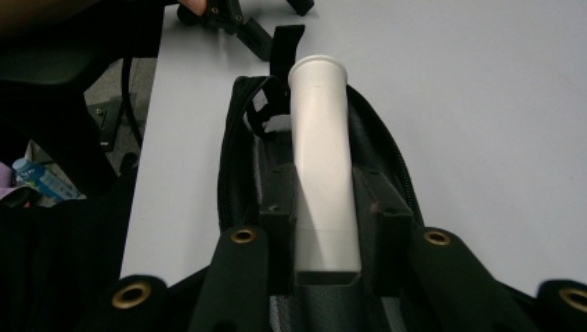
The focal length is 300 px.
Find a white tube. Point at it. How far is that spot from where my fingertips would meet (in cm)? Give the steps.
Where the fingertips would meet: at (316, 188), depth: about 11.2 cm
White tube: at (327, 260), depth: about 8.6 cm
Forward = object depth - fingertip depth = 8.6 - 11.2 = -2.6 cm
Right of the fingertips: about 0.1 cm
Down from the fingertips: about 1.9 cm
Straight-line distance = sqrt(forward^2 + right^2 + down^2) = sqrt((-2.6)^2 + 0.1^2 + 1.9^2) = 3.2 cm
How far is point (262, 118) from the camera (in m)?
0.23
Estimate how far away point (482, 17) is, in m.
0.31
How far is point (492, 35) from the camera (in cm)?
28.9
